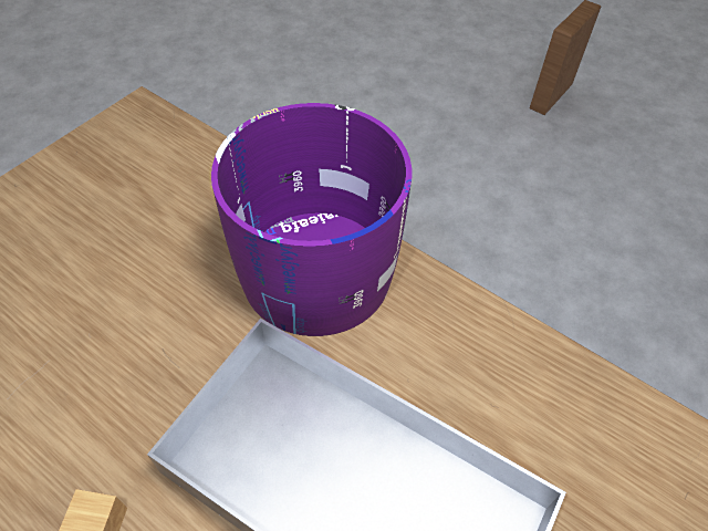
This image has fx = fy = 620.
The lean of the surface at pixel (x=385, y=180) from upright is 1 degree.
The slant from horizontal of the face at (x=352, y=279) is 89 degrees.
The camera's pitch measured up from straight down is 36 degrees.
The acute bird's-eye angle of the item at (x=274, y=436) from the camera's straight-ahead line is 60 degrees.
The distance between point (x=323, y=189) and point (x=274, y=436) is 8 in.
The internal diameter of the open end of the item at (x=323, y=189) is 5 in.
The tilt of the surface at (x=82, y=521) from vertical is 90 degrees.
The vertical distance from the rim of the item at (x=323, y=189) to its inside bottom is 4 in.
